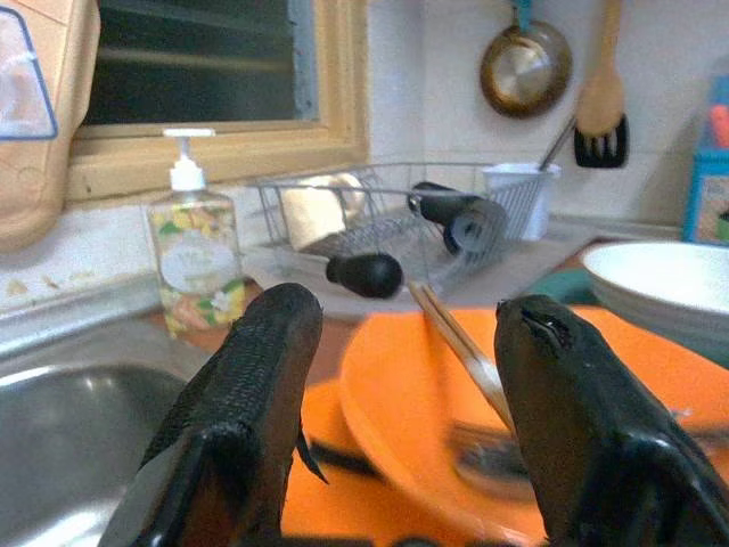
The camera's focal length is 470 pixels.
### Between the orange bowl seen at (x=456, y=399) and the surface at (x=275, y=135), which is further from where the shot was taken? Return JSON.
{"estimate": "surface at (x=275, y=135)"}

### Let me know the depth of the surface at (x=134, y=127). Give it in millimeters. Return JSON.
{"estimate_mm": 524}

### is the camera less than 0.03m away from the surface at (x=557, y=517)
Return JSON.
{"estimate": false}

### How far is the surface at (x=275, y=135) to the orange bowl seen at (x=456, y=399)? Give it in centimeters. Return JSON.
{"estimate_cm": 51.7}

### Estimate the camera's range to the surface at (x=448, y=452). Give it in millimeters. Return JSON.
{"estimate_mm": 233}

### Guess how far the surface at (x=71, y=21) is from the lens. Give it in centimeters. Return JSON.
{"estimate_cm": 41.9}

